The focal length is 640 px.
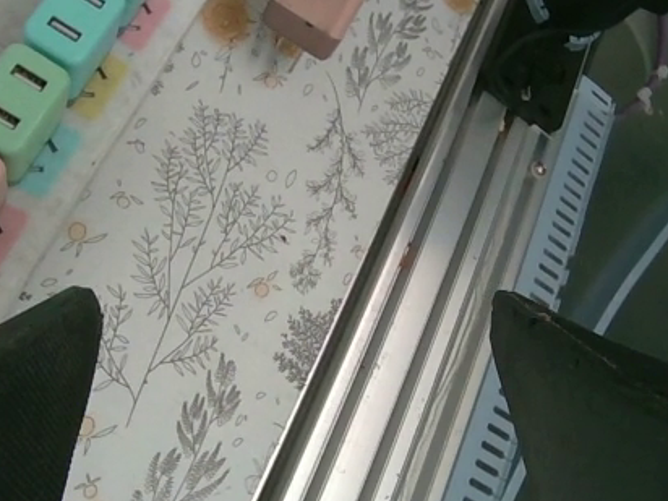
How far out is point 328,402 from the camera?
0.340 meters

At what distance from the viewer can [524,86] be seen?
436 millimetres

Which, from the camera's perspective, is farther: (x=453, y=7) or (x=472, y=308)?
(x=453, y=7)

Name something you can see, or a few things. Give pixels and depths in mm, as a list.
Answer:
- aluminium rail (423, 269): 384 mm

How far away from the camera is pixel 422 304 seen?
0.379 m

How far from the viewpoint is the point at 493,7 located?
448 millimetres

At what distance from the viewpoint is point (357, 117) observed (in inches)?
14.89

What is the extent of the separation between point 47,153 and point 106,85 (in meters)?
0.042

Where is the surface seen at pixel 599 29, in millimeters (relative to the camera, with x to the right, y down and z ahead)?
(181, -152, 441)

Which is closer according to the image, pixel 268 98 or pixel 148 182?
pixel 148 182

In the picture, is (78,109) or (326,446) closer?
(78,109)

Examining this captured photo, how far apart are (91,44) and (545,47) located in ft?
1.086

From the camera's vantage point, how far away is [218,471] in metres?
0.306

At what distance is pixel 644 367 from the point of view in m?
0.099

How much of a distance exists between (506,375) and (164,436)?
0.204 m

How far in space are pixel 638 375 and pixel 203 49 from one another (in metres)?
0.297

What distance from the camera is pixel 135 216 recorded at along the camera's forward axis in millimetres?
305

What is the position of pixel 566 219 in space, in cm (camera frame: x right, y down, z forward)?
(15.9, -2.2, 44.6)
